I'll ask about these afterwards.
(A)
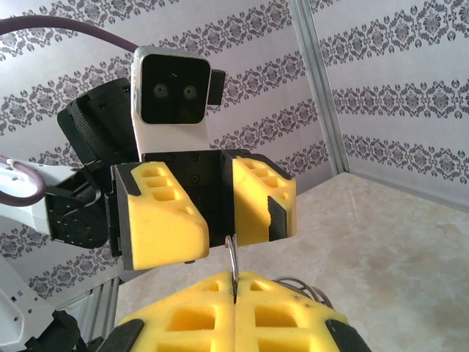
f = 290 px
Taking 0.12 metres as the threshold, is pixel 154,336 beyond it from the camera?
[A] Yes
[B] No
B
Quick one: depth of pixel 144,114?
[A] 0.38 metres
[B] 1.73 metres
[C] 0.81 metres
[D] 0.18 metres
D
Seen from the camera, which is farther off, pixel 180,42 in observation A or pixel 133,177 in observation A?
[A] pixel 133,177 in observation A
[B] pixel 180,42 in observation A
B
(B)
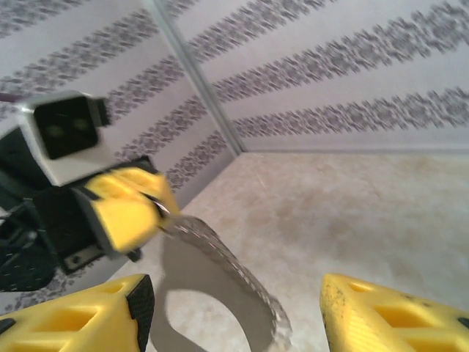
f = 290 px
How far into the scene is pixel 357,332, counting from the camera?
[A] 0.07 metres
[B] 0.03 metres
A
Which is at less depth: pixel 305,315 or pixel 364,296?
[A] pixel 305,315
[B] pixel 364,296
B
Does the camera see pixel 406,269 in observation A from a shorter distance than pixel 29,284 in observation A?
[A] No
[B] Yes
B
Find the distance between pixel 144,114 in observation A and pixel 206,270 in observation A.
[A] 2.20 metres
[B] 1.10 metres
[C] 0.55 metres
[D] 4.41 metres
C
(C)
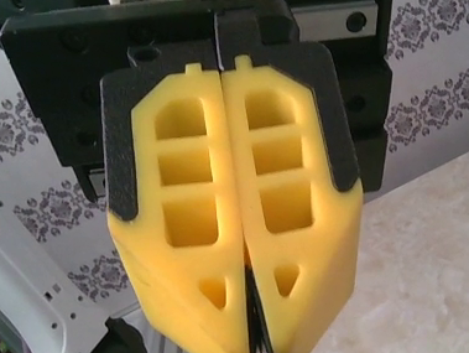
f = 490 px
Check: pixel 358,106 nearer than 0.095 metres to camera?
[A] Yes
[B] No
B
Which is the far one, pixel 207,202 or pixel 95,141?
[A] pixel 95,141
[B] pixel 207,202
A
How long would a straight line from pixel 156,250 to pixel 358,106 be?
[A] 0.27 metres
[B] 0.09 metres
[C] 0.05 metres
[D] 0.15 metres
B
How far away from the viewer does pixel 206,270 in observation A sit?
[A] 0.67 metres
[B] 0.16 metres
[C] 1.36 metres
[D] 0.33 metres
A
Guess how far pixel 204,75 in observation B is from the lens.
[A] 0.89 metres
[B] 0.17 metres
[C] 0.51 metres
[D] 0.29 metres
A
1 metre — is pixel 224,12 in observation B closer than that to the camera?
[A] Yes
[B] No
A
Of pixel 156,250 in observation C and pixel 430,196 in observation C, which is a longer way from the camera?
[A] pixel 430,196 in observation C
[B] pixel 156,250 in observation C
A
